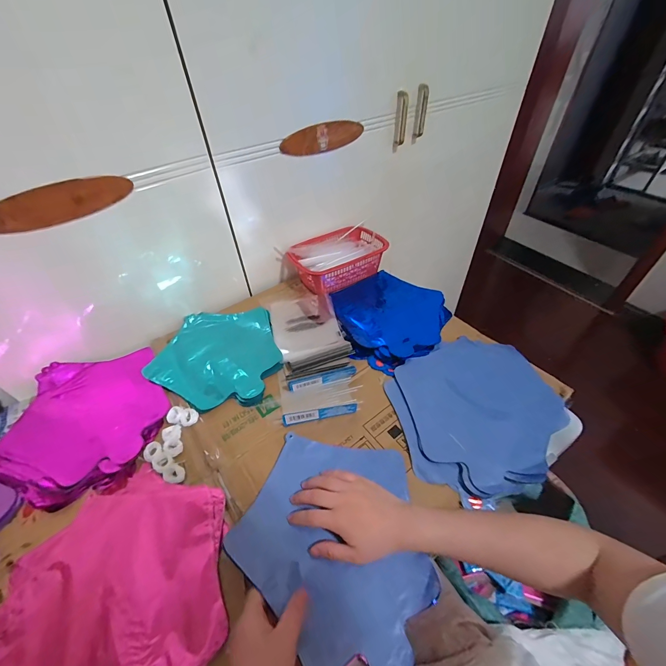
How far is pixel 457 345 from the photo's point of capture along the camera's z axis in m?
0.575

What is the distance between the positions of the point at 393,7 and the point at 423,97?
0.172 metres

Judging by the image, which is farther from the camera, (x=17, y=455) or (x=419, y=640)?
(x=17, y=455)

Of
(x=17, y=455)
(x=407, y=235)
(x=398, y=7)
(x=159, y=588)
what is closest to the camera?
(x=159, y=588)

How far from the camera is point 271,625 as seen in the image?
29.5 centimetres

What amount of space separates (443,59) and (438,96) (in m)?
0.067

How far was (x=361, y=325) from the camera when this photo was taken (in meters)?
0.618

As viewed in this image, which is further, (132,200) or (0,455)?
(132,200)

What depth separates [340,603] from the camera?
342 millimetres

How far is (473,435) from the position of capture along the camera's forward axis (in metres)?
0.469

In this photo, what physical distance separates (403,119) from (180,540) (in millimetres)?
856

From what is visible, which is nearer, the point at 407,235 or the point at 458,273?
the point at 407,235

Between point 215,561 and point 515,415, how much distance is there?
0.459 metres

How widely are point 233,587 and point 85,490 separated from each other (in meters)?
0.246

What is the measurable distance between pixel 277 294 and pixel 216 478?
0.433 meters

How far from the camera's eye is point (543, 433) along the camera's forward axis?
469 millimetres

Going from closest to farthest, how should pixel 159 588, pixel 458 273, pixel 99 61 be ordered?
pixel 159 588, pixel 99 61, pixel 458 273

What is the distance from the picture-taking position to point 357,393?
520 millimetres

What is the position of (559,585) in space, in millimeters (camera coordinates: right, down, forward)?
(231, 258, 321)

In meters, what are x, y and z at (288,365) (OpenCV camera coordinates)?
(-0.080, 0.057, 0.560)

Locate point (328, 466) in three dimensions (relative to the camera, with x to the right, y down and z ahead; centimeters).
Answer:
(-0.6, 18.6, 43.8)

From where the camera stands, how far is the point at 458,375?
0.535m

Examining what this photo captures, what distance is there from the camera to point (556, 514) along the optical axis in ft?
2.200
